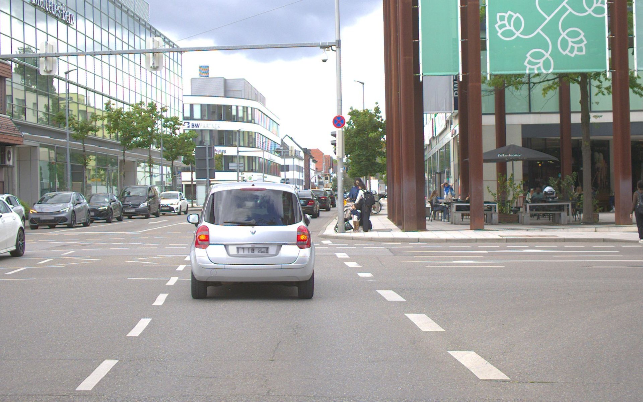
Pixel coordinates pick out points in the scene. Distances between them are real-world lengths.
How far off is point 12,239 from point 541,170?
31512 millimetres

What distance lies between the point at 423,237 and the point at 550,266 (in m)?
9.50

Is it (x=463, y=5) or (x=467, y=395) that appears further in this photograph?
(x=463, y=5)

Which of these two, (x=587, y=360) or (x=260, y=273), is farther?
(x=260, y=273)

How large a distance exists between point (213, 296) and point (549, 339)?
16.4ft

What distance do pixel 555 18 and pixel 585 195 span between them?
1585cm

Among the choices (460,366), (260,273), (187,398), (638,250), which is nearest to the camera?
(187,398)

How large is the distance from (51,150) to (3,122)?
65.1 feet

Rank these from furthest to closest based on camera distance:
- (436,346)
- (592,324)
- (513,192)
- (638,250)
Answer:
(513,192), (638,250), (592,324), (436,346)

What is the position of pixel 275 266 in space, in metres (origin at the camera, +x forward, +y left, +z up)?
(14.55, 0.56, -0.87)

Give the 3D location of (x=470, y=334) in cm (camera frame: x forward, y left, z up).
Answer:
(1187, -156, -141)

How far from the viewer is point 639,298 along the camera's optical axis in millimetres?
15798

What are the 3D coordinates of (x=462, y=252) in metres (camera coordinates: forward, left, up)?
(25.77, -3.21, -1.23)

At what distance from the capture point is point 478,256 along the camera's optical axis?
24.7 meters

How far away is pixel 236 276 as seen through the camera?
14560 mm

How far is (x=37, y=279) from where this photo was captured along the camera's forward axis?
18.3 metres

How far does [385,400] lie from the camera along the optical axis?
323 inches

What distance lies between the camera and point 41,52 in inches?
1386

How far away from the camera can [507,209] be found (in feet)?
136

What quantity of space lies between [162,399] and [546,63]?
2789 cm

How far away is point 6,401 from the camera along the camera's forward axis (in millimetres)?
8085

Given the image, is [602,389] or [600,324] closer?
[602,389]

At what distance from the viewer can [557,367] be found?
971 cm
